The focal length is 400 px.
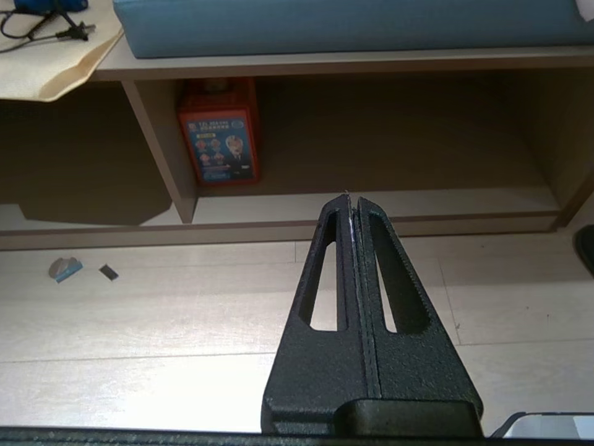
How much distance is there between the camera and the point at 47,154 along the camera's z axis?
986mm

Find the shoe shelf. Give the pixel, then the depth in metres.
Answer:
[431,140], 0.957 metres

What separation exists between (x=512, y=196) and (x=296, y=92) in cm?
60.3

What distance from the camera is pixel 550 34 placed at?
1.809ft

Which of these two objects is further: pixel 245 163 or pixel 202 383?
pixel 245 163

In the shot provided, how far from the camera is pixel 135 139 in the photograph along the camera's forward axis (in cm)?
99.8

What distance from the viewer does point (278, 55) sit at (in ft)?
1.896

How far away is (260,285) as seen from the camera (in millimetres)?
830

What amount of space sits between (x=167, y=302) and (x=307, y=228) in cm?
32.1

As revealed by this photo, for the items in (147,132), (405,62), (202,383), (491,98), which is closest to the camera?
(405,62)

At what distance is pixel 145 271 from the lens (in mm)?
866

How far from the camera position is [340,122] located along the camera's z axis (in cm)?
101.1

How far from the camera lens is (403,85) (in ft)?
3.572

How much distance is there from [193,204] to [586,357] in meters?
0.814

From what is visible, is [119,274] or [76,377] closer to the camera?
[76,377]

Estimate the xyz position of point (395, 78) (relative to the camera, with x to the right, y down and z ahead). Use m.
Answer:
(0.273, -0.402, 1.106)

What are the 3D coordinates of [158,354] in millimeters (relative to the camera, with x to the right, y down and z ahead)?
(-255, 242, 754)

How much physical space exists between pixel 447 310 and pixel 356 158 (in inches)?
15.47
